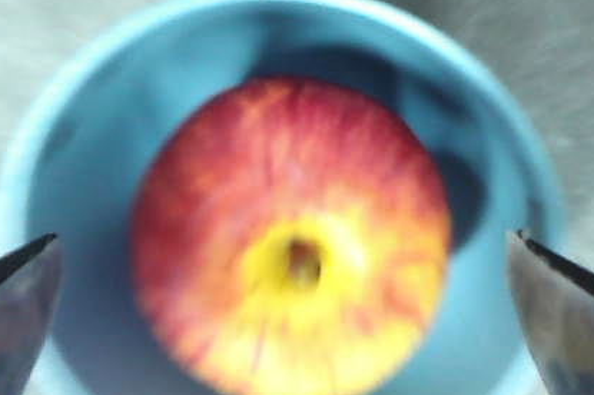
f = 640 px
lateral and vertical fingertip move to the bowl at [69, 173] (centimeters; positive means right and up): (-5.2, 0.8)
forward distance from the fingertips along the gripper's pointing direction to the bowl at [69, 173] (centimeters): 2.2
